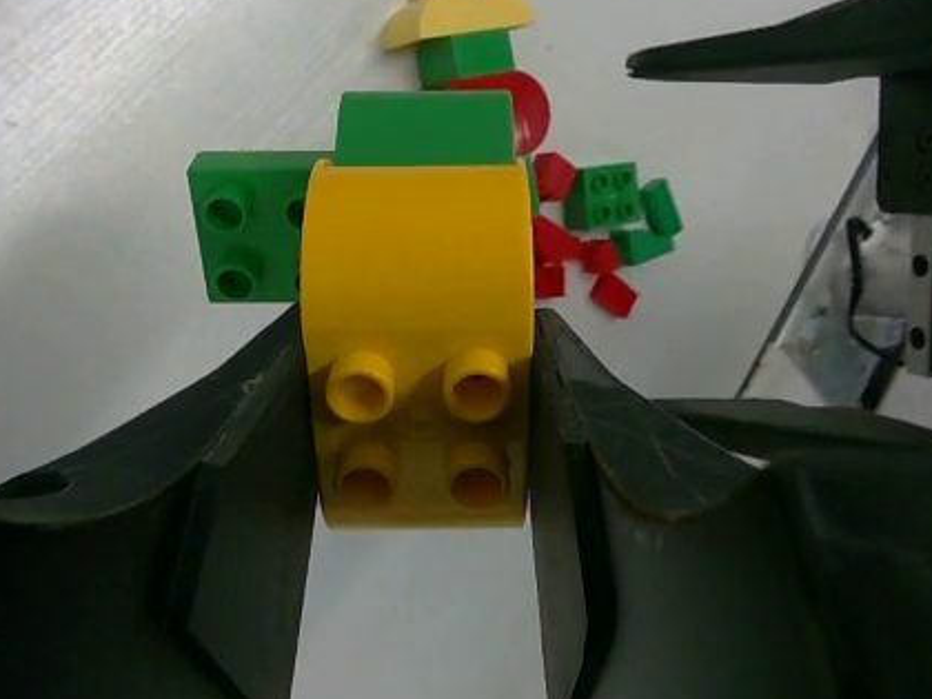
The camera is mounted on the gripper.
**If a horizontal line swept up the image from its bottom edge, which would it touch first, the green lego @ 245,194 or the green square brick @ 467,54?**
The green lego.

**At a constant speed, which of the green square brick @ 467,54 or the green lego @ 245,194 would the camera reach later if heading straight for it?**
The green square brick.

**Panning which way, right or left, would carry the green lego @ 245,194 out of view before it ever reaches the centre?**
Right.

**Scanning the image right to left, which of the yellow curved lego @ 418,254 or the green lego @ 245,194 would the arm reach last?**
The green lego.

